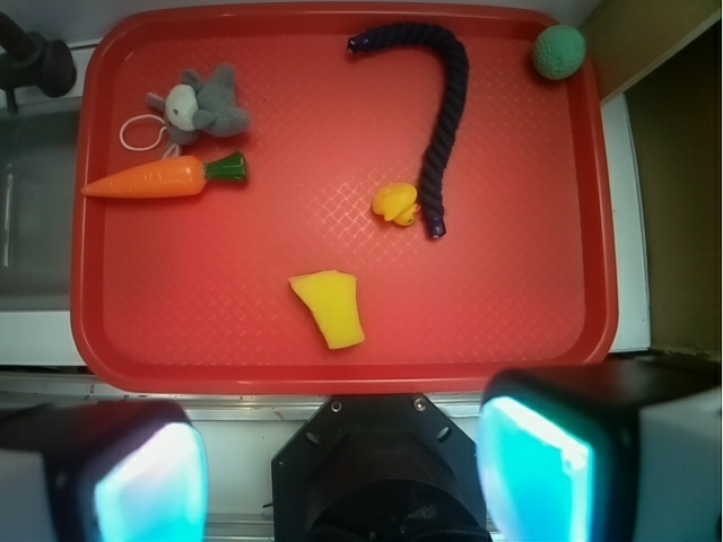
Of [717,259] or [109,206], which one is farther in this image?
[109,206]

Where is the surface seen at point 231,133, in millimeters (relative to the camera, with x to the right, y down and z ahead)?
(-86, -110, 282)

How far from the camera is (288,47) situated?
305 mm

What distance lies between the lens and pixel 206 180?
0.933ft

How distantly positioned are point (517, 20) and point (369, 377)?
31.5 cm

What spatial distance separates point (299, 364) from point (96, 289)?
0.553ft

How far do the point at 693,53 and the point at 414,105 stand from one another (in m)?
0.21

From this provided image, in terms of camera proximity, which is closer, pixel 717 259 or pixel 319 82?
pixel 717 259

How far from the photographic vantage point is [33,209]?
0.30 meters

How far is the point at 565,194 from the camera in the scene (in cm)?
29.5

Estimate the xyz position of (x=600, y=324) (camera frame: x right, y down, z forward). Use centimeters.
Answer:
(19.7, 3.7, 27.6)

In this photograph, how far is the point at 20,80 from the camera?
0.29m

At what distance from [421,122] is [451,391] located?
21.2cm

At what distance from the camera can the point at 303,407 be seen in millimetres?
278

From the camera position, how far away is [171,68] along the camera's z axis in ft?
0.99

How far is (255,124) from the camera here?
299 millimetres

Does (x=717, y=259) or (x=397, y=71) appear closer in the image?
(x=717, y=259)

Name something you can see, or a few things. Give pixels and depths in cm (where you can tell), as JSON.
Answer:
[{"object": "dark blue rope", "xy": [443, 113]}, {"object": "small yellow duck", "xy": [394, 203], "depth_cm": 27.9}, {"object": "yellow sponge wedge", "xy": [329, 308], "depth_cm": 27.2}, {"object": "carrot", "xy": [164, 176], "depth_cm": 27.2}, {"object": "tray", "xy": [340, 361], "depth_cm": 28.1}, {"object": "grey plush mouse", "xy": [205, 104], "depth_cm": 27.6}]
